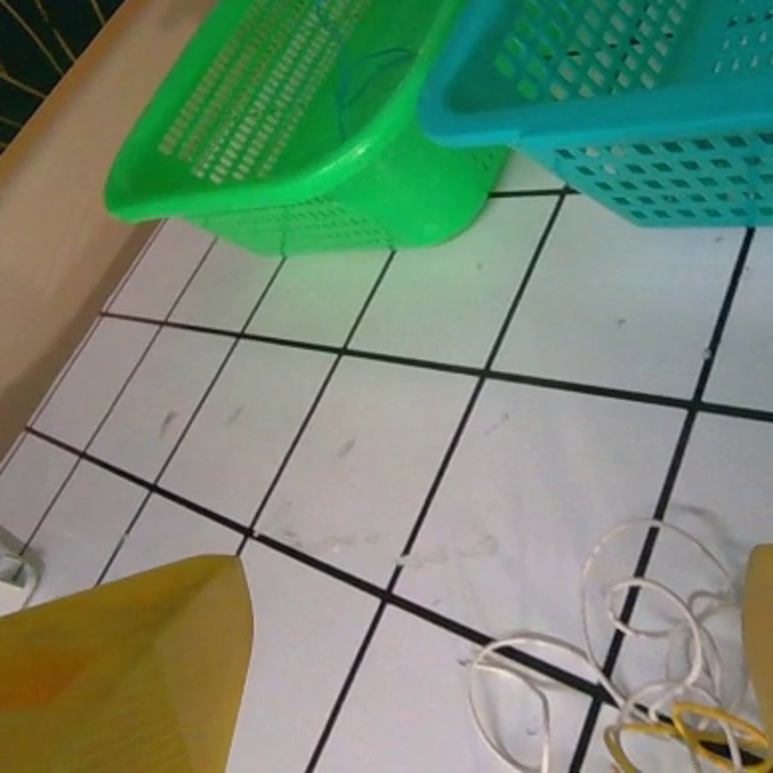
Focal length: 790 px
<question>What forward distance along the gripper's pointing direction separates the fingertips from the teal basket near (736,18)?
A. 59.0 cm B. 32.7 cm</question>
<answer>B.</answer>
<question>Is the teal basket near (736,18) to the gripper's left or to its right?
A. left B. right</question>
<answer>B.</answer>
